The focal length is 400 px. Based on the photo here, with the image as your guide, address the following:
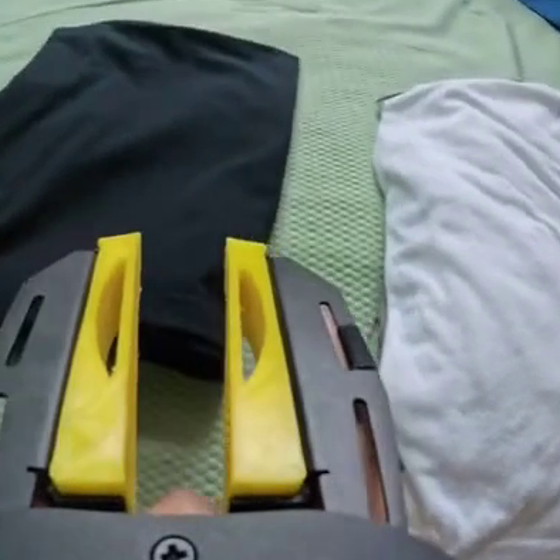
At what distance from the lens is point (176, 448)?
0.692 feet

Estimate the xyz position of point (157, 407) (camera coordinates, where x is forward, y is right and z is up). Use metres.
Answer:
(0.221, -0.070, -0.076)

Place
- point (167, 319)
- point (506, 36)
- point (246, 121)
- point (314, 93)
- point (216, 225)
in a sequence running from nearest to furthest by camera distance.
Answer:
1. point (167, 319)
2. point (216, 225)
3. point (246, 121)
4. point (314, 93)
5. point (506, 36)

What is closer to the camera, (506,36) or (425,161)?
(425,161)

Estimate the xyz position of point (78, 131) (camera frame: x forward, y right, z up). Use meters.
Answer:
(0.309, -0.177, 0.134)

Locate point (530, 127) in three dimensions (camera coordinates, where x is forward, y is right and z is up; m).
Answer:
(0.292, 0.217, 0.120)

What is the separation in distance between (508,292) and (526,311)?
16mm

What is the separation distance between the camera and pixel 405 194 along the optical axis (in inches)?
11.50

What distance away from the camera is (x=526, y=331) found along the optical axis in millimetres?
211

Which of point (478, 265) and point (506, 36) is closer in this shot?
point (478, 265)

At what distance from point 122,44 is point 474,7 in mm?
818

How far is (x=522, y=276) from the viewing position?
0.227m

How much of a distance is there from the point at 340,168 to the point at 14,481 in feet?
1.084

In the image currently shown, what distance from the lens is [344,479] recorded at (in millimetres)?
66

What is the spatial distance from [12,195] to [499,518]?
15.81 inches

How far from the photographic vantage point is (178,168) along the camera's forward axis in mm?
301

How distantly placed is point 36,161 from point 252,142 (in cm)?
19.1

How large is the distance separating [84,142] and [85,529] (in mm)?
335

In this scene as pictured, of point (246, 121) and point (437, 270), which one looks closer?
point (437, 270)

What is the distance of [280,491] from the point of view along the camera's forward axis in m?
0.064

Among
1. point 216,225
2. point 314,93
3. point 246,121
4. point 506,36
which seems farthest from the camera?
point 506,36

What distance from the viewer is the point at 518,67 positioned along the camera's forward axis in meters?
0.571

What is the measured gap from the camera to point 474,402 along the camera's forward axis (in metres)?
0.199
